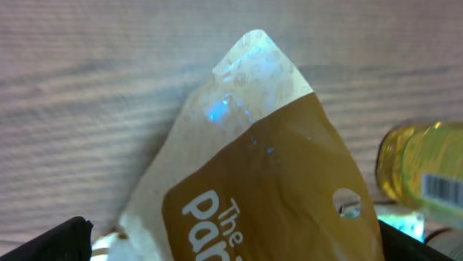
Q1. How far would my fingertips travel in a straight line to get to the bottle located at (439, 158)?
A1. About 13.6 cm.

